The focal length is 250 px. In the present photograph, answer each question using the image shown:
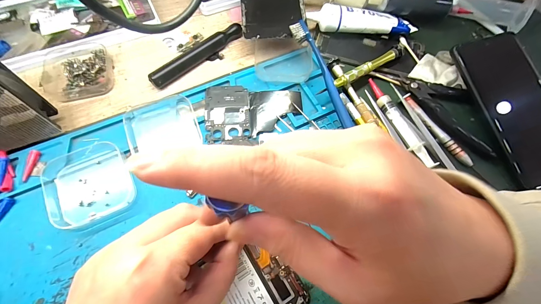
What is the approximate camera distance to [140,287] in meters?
0.118

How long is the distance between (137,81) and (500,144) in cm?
38.5

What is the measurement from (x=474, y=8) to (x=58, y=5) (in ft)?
1.796

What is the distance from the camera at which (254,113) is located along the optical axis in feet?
0.838

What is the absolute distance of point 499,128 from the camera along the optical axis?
24.8cm

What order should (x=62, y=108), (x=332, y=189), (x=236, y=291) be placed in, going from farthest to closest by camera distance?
(x=62, y=108)
(x=236, y=291)
(x=332, y=189)

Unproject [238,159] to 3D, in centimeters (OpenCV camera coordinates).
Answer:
(-1.0, 0.2, 8.0)

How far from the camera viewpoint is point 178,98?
25.7cm

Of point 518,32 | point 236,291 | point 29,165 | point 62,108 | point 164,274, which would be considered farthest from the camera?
point 518,32

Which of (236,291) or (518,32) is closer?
(236,291)

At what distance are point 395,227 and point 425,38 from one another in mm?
341

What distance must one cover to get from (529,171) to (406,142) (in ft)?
0.383

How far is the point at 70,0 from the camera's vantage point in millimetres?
307

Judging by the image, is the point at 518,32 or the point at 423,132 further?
the point at 518,32

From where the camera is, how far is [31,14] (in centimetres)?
29.5

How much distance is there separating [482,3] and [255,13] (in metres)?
0.318

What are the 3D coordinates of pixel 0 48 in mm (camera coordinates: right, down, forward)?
(-296, -114, 272)

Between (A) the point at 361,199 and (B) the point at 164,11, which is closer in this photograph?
(A) the point at 361,199

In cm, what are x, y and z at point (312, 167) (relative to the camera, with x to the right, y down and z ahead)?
(1.4, 0.5, 8.2)

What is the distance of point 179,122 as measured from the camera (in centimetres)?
24.8

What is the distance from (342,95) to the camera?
26.7 centimetres

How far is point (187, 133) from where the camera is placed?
0.243 metres

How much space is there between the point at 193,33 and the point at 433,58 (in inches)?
11.54
